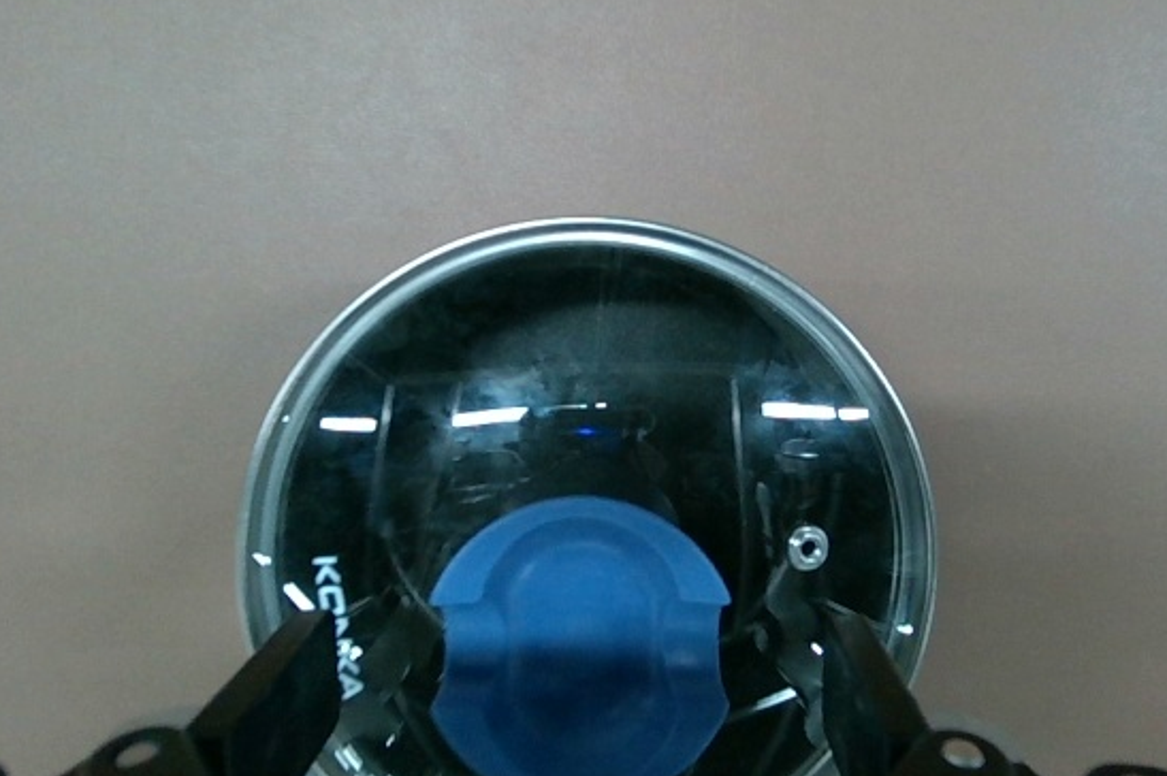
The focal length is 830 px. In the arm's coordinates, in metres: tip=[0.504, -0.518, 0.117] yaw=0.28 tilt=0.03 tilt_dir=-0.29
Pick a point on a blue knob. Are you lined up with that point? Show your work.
Blue knob: pixel (577, 649)
Going straight down, the gripper lands at: (584, 628)
Offset right in the image ≈ -0.002 m
Offset up in the image ≈ 0.001 m
Image right, in the arm's axes = (cos(yaw), sin(yaw)) = (cos(0.28), sin(0.28)) = (0.961, 0.276)
Image up, in the arm's axes = (-sin(yaw), cos(yaw)) = (-0.276, 0.961)
Move = offset right · image right + offset up · image up = -0.002 · (0.961, 0.276) + 0.001 · (-0.276, 0.961) = (-0.002, 0.000) m
Goal = tip + move = (0.504, -0.518) + (-0.002, 0.000) = (0.502, -0.518) m
Length of the move = √((-0.002)² + 0.000²) = 0.002 m
Lined up (within 0.02 m)? 0.002 < 0.02, so yes
